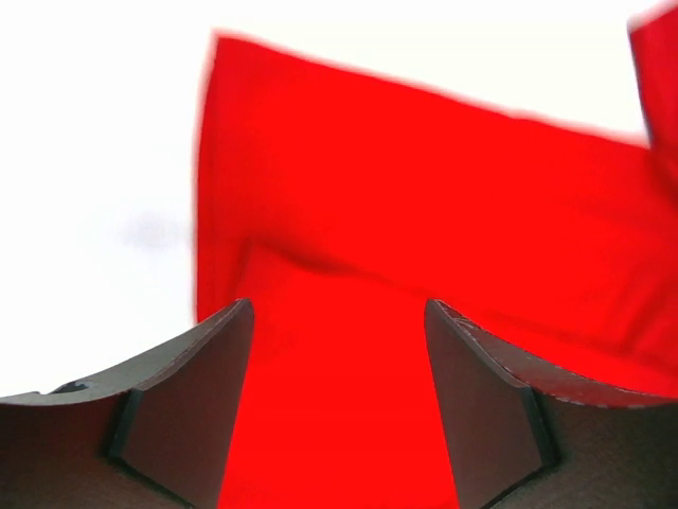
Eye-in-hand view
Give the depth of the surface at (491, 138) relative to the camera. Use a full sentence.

The distance between the lens and the surface at (491, 138) is 0.276 m.

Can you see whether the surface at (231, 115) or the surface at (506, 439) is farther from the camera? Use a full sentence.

Of the surface at (231, 115) and the surface at (506, 439), the more remote from the camera is the surface at (231, 115).

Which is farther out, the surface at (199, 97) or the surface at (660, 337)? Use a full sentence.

Looking at the surface at (199, 97) and the surface at (660, 337), the one further back is the surface at (660, 337).

